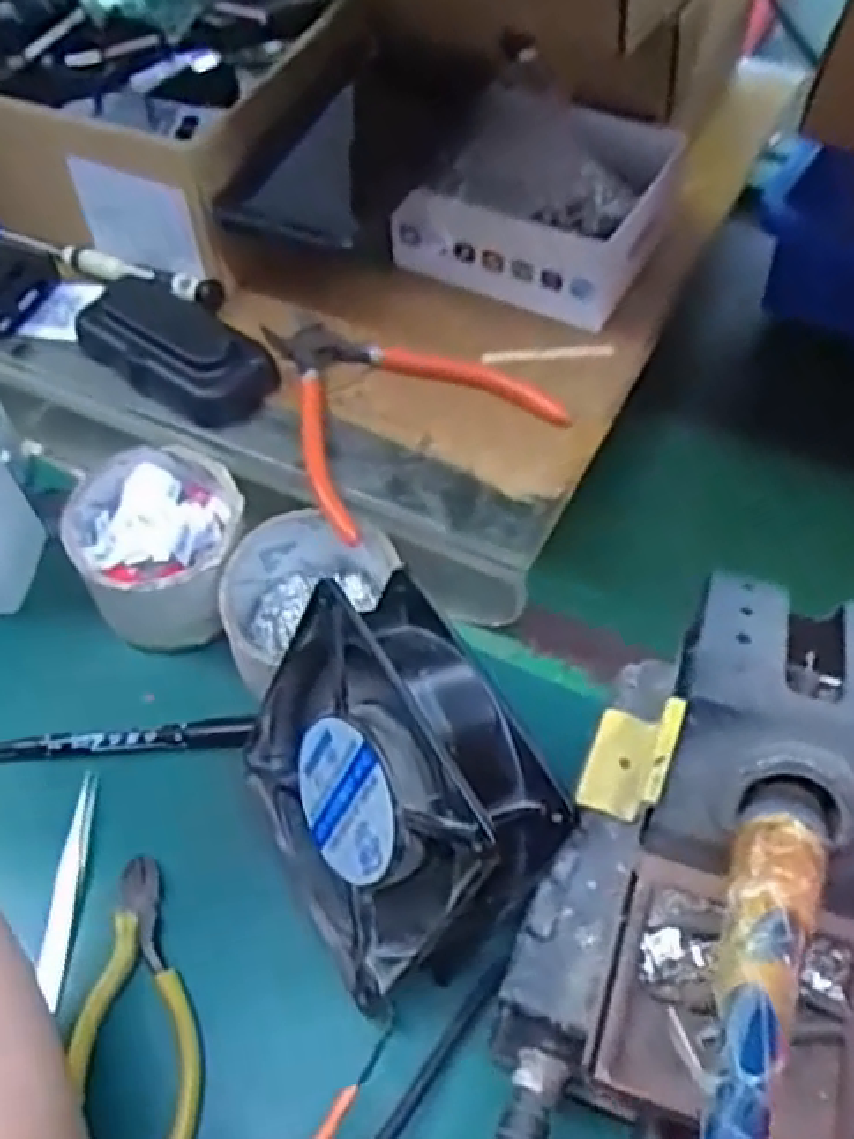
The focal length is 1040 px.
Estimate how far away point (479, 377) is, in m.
0.49
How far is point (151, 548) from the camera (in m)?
0.47
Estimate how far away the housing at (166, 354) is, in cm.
52.4
